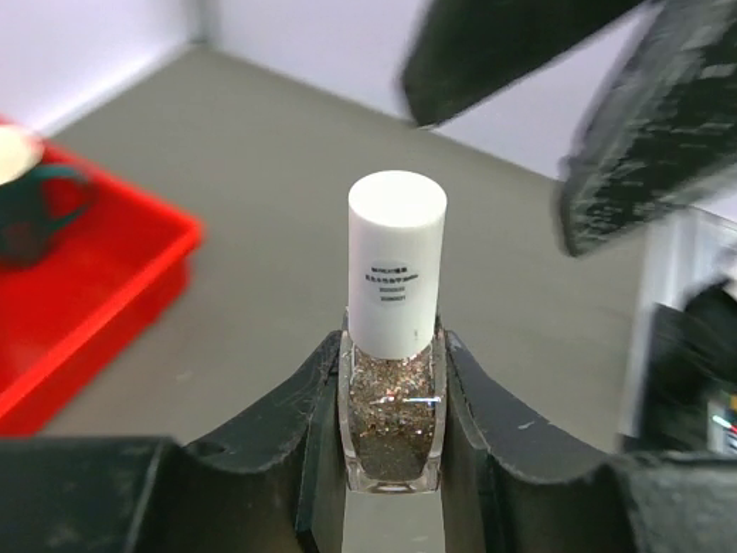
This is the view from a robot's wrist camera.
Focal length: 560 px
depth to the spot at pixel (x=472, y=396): 10.0cm
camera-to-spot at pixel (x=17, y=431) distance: 41.2cm
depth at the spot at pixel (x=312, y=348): 52.3cm
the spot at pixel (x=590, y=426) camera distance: 50.3cm
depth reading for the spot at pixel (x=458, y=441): 8.8cm
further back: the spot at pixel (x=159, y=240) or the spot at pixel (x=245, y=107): the spot at pixel (x=245, y=107)
